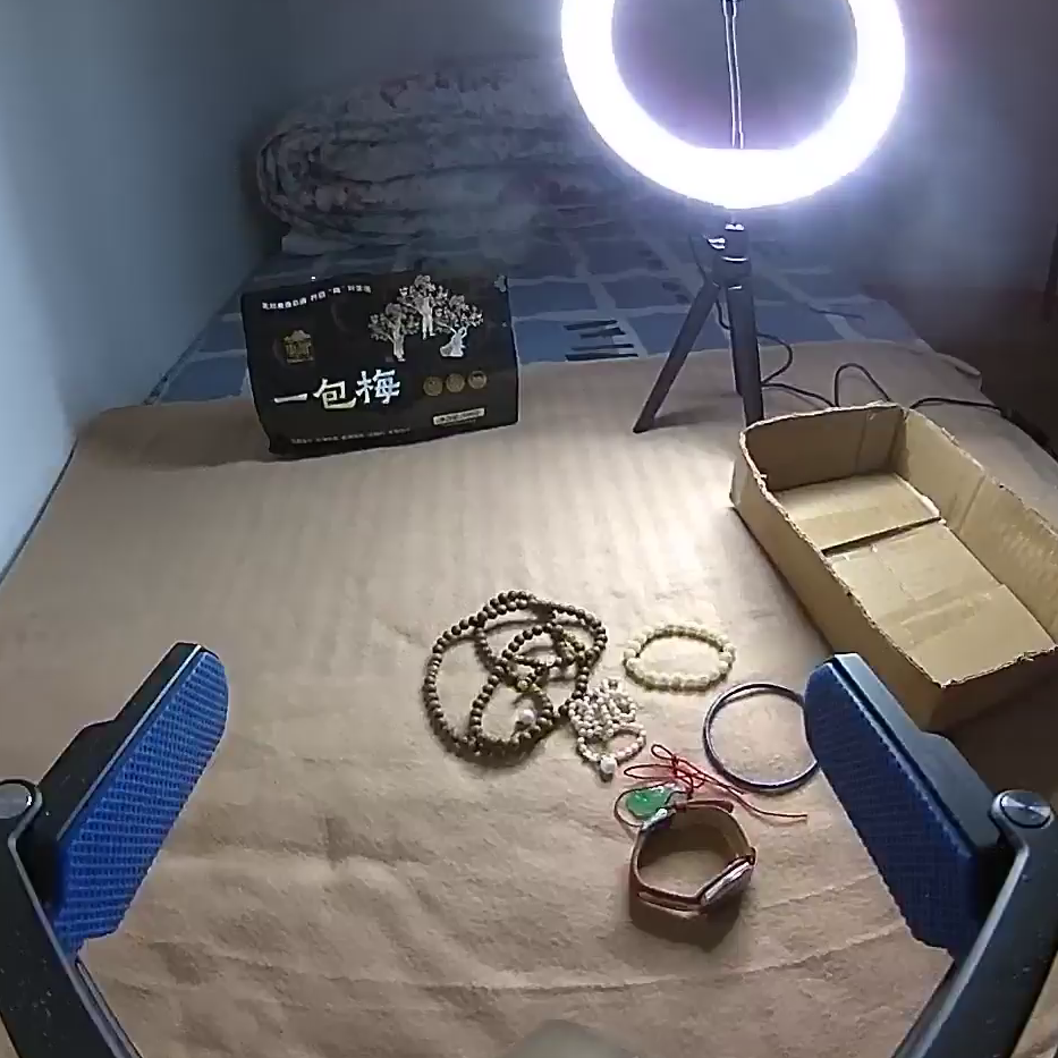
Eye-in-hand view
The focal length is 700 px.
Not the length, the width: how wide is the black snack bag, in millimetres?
148 mm
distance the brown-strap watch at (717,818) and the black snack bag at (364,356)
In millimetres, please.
457 mm
